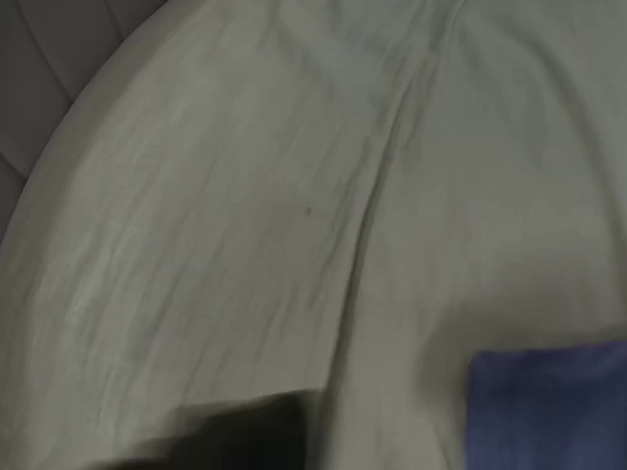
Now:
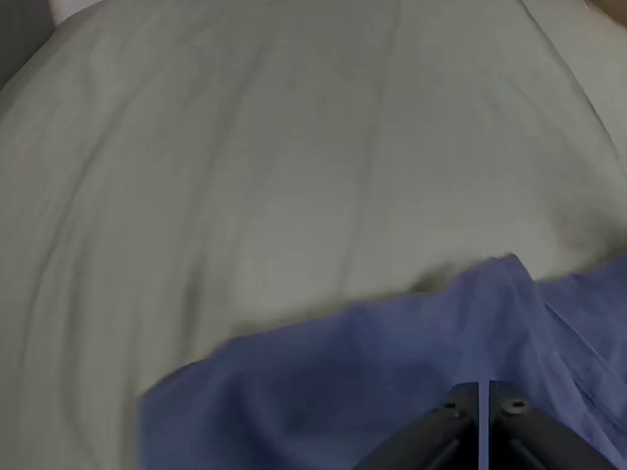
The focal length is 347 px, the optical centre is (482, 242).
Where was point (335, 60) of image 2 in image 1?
out of view
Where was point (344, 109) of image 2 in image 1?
out of view
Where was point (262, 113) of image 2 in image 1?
out of view
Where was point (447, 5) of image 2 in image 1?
out of view
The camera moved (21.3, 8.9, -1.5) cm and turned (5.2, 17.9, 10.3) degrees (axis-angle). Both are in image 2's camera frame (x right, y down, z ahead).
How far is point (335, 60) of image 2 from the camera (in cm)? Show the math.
Same point in image 1: out of view, so can't triangulate
Depth by eye ≈ 29.5 cm
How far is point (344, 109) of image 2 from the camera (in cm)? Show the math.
Same point in image 1: out of view, so can't triangulate
Depth by eye ≈ 25.5 cm
